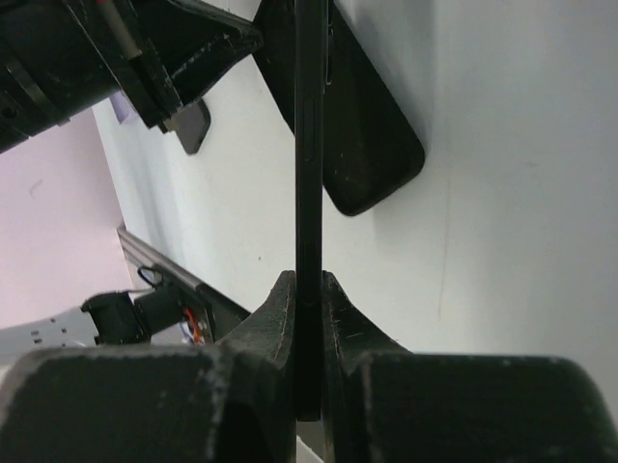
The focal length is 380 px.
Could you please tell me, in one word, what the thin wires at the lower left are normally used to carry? Electricity
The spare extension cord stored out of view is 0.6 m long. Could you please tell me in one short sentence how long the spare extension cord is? The spare extension cord is 0.6 m long.
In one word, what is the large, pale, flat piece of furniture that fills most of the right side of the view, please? Table
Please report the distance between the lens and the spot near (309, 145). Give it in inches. 4.1
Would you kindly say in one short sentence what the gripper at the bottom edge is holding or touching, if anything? It is holding a long, thin, black strip-like object.
